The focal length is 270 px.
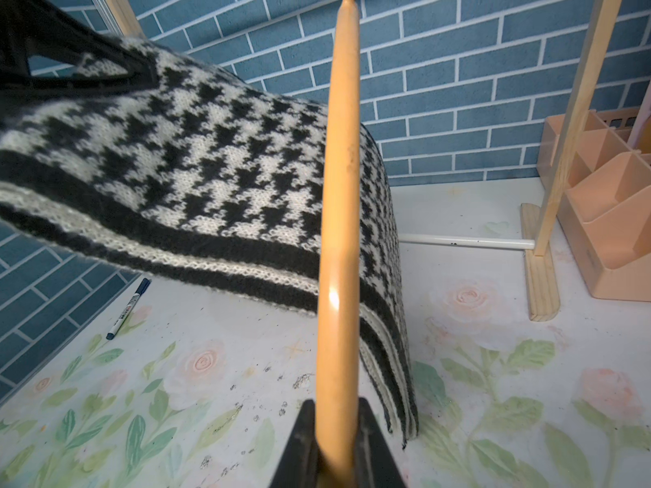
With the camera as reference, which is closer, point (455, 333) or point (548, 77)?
point (455, 333)

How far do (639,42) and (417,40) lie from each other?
0.328m

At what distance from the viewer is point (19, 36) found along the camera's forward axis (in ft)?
0.470

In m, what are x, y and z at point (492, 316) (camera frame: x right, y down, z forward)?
(0.213, 0.086, 0.345)

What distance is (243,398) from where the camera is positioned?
346mm

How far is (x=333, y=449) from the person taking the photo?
6.6 cm

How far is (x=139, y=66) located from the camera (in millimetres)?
182

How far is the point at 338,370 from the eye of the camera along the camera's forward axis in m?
0.068

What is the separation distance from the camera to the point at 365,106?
2.011ft

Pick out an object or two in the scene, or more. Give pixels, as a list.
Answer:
- curved hanger (339, 212)

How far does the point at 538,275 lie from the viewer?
361 millimetres

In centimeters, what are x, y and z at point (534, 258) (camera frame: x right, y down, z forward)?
(29.4, 2.0, 38.2)

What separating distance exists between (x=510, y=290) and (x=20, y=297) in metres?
0.854

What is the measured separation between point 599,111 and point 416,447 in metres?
0.603

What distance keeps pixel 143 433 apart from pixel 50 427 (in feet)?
0.552

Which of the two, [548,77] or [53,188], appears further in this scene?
[548,77]

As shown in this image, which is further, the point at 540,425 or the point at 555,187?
the point at 555,187

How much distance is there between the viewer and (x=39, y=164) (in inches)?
5.22
